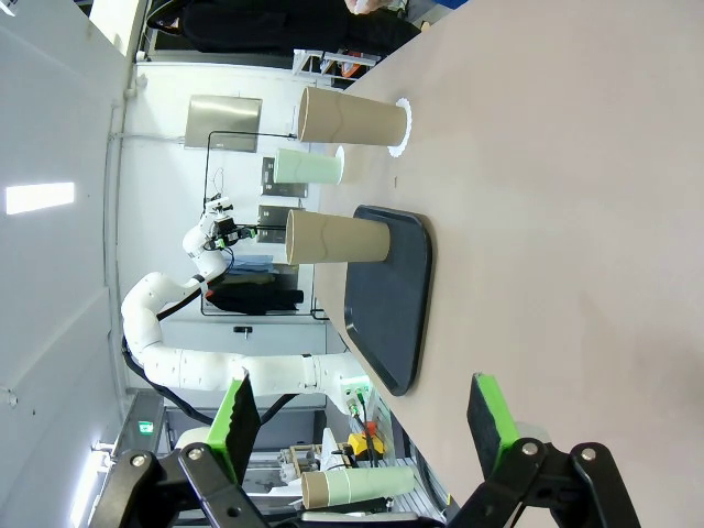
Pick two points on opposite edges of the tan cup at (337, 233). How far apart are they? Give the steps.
Real size ~ 7.0 cm
Edges: (337, 216), (337, 261)
Size in the image = 261 - 216 = 45 px
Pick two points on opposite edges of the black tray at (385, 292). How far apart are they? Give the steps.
Real size ~ 26.4 cm
Edges: (377, 374), (396, 210)
Size in the image = sqrt((396 - 377)**2 + (374 - 210)**2) = 165 px
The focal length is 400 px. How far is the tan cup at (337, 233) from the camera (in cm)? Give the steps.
Depth = focal length * real size / size in the image = 400 * 7.0 / 45 = 62.2 cm
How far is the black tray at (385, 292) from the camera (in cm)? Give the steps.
Depth = focal length * real size / size in the image = 400 * 26.4 / 165 = 64.0 cm
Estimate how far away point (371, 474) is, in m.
0.803
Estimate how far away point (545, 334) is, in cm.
30.3
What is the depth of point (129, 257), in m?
3.853
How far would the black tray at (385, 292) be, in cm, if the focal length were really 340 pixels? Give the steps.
Depth = focal length * real size / size in the image = 340 * 26.4 / 165 = 54.4 cm
